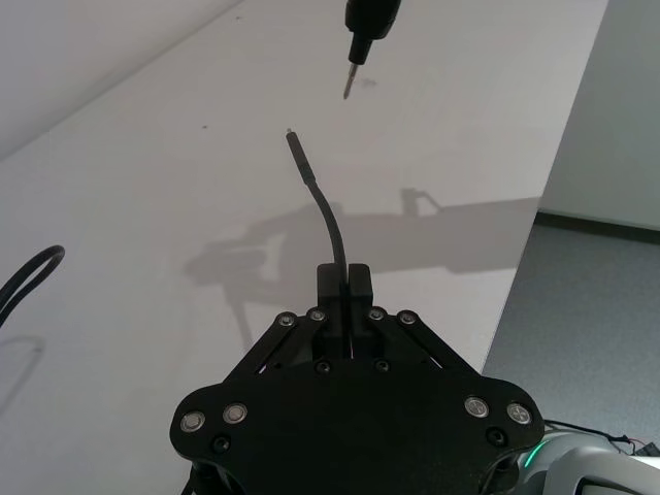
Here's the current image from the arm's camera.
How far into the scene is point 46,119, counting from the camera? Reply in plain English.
In this image, the depth of point 46,119 is roughly 50.3 cm.

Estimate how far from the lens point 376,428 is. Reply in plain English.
Point 376,428 has a depth from the camera of 9.6 cm.

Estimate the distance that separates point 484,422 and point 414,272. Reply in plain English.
The distance from point 484,422 to point 414,272 is 22.3 cm.

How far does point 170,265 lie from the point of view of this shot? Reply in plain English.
The z-distance from the camera to point 170,265 is 35.1 cm.

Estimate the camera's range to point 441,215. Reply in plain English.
In camera coordinates, point 441,215 has a depth of 35.2 cm.

